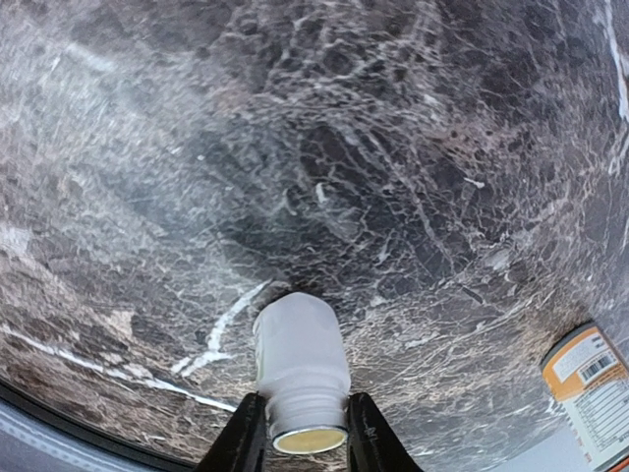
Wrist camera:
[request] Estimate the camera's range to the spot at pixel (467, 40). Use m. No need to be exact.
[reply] around 0.07 m
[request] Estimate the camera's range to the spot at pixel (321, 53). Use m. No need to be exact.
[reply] around 0.07 m
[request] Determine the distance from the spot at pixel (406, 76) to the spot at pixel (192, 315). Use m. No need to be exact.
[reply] around 0.11 m
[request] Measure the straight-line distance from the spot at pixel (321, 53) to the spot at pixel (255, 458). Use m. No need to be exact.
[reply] around 0.10 m
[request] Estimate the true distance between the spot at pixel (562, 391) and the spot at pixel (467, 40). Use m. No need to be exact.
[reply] around 0.20 m
